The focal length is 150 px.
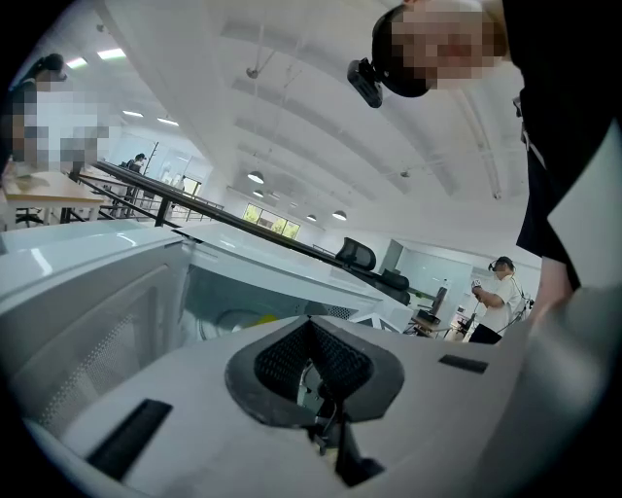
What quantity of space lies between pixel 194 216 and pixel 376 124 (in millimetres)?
5643

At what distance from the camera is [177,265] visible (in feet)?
0.390

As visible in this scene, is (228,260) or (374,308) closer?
(228,260)

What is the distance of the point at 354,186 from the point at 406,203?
1917 mm

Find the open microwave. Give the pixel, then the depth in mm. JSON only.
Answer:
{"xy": [242, 255], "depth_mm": 163}

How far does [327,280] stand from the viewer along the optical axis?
0.753ft

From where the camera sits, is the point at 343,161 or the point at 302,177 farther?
the point at 302,177

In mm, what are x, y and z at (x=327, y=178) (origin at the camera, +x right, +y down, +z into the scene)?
(623, -2431, 4935)

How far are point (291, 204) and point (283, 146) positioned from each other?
7.947ft

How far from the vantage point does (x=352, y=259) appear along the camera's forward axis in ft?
3.318

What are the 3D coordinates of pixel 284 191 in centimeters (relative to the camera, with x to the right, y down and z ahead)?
(-102.4, -226.0, 571.2)

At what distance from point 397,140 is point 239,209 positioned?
226.69 inches

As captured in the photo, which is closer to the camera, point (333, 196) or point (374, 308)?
point (374, 308)

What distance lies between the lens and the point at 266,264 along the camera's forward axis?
0.571ft

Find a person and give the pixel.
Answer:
(501,293)

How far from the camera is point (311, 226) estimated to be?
6449mm

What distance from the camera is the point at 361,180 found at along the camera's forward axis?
4.338m

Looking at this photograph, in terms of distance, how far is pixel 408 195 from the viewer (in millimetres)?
3916

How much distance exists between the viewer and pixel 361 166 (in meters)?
3.757
